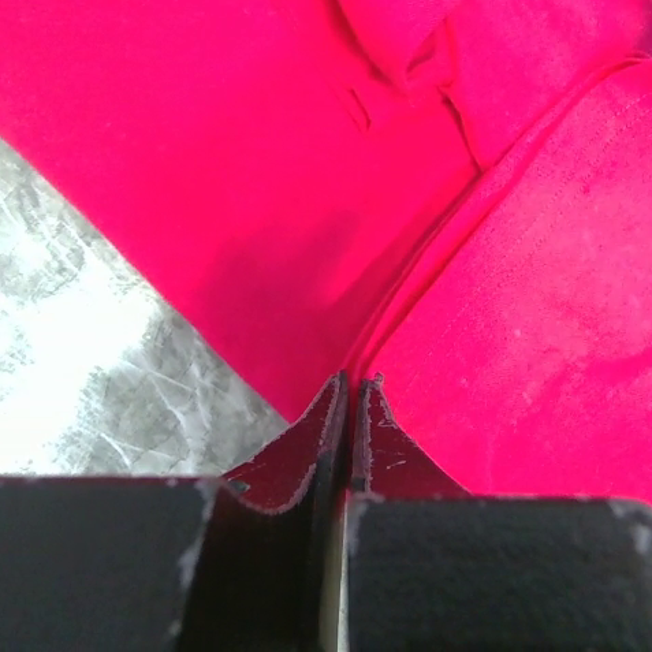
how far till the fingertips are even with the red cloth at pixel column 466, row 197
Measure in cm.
7.1 cm
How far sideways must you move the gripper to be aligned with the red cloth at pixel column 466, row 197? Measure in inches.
1.4 in right
